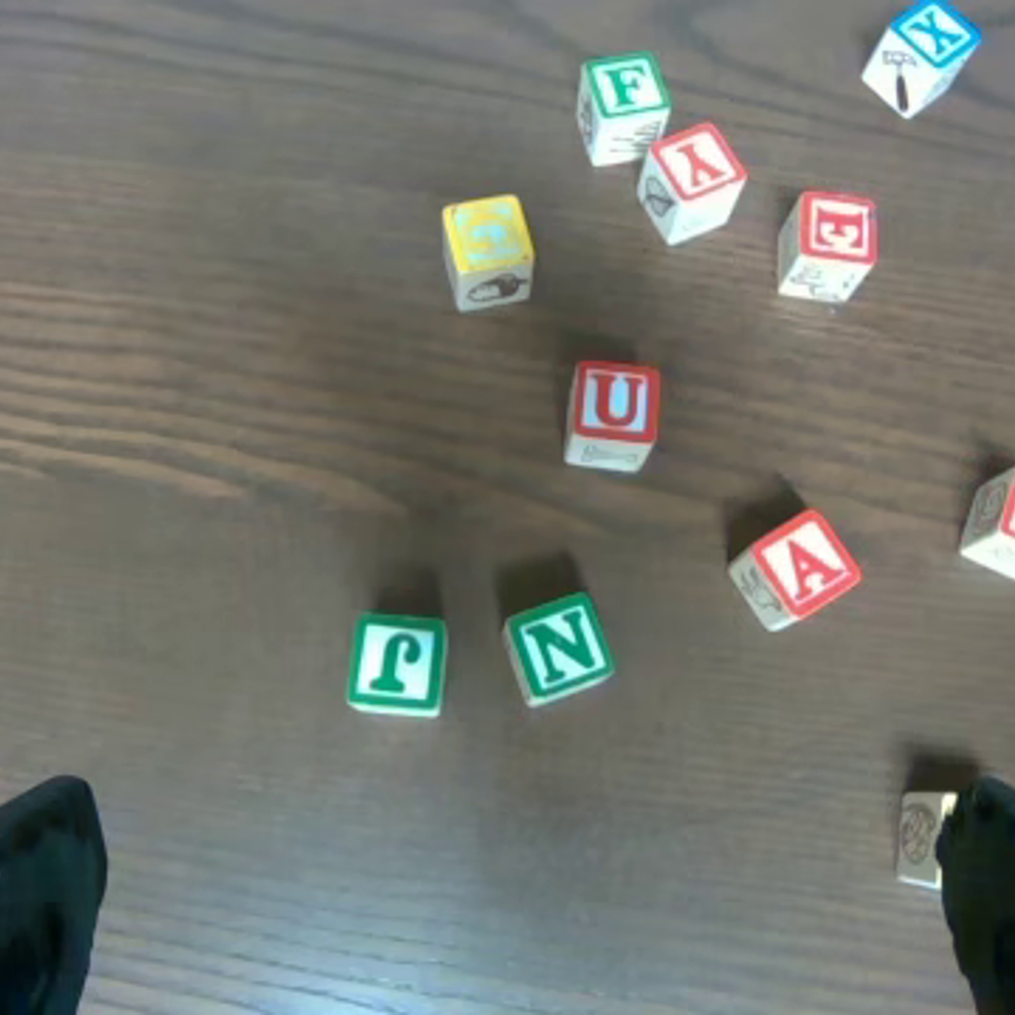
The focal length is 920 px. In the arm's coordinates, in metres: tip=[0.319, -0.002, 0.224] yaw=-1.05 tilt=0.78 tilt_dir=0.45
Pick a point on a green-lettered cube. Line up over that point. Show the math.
Green-lettered cube: pixel (398, 647)
Going straight down, the gripper lands at: (465, 819)
Gap right in the picture ≈ -0.023 m
Gap up in the picture ≈ 0.054 m
Picture right, in the arm's axes = (cos(yaw), sin(yaw)) = (cos(-1.05), sin(-1.05)) = (0.498, -0.867)
Picture up, in the arm's axes = (-sin(yaw), cos(yaw)) = (0.867, 0.498)
Move = gap right · picture right + gap up · picture up = -0.023 · (0.498, -0.867) + 0.054 · (0.867, 0.498) = (0.035, 0.047) m
New position = tip + move = (0.319, -0.002) + (0.035, 0.047) = (0.354, 0.045) m
Length of the move = √(0.035² + 0.047²) = 0.059 m
Lined up already (within 0.02 m)? 0.059 ≥ 0.02, so no
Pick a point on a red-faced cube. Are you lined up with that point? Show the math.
Red-faced cube: pixel (793, 573)
Going straight down, the gripper lands at: (465, 819)
Gap right in the picture ≈ 0.111 m
Gap up in the picture ≈ 0.081 m
Picture right, in the arm's axes = (cos(yaw), sin(yaw)) = (cos(-1.05), sin(-1.05)) = (0.498, -0.867)
Picture up, in the arm's axes = (-sin(yaw), cos(yaw)) = (0.867, 0.498)
Move = gap right · picture right + gap up · picture up = 0.111 · (0.498, -0.867) + 0.081 · (0.867, 0.498) = (0.126, -0.056) m
New position = tip + move = (0.319, -0.002) + (0.126, -0.056) = (0.445, -0.058) m
Length of the move = √(0.126² + (-0.056)²) = 0.138 m
Lined up (within 0.02 m)? 0.138 ≥ 0.02, so no
